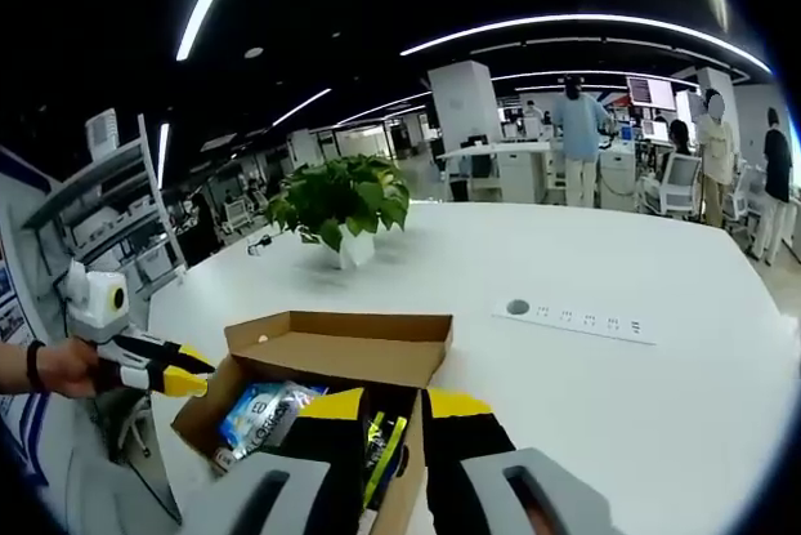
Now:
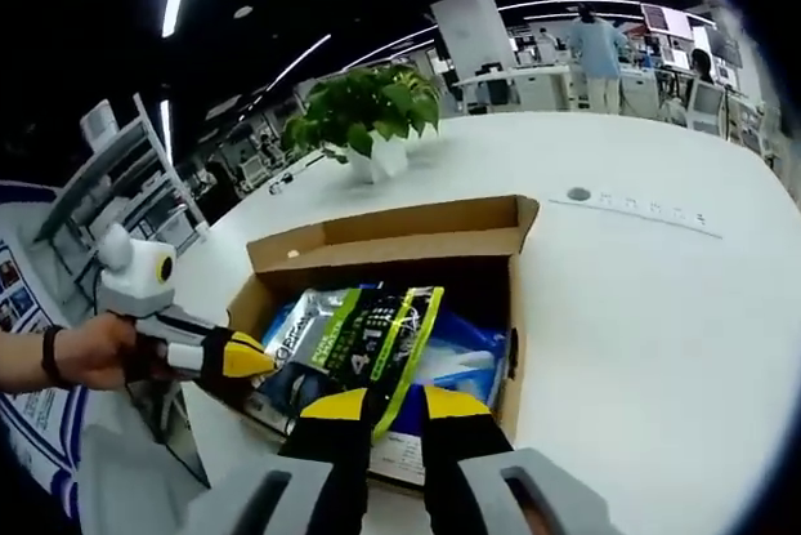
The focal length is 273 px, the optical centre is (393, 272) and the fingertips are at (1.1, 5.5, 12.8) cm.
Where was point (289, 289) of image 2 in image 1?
[256, 369]
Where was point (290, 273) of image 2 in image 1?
[257, 362]
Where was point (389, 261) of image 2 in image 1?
[334, 374]
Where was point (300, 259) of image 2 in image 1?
[268, 346]
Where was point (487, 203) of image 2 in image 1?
[428, 320]
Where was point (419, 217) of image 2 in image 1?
[371, 324]
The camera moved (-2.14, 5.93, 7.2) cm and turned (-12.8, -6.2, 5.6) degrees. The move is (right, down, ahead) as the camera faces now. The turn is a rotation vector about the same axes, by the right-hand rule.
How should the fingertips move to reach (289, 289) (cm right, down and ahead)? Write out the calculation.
Match in image 1: (256, 369)
Lens distortion: too large to triangulate
Depth by eye ≈ 29.7 cm
Right of the camera ≈ -12.0 cm
Down from the camera ≈ 2.0 cm
From the fingertips = (right, down, depth) - fingertips = (-12.0, 2.0, 29.7) - (1.1, 5.5, 12.8) = (-13.1, -3.5, 16.9) cm
Would closing now pinch that exact spot? no
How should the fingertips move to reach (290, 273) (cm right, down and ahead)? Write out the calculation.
Match in image 1: (257, 362)
Lens distortion: too large to triangulate
Depth by eye ≈ 27.7 cm
Right of the camera ≈ -11.1 cm
Down from the camera ≈ 0.2 cm
From the fingertips = (right, down, depth) - fingertips = (-11.1, 0.2, 27.7) - (1.1, 5.5, 12.8) = (-12.2, -5.3, 14.9) cm
Would closing now pinch that exact spot? no
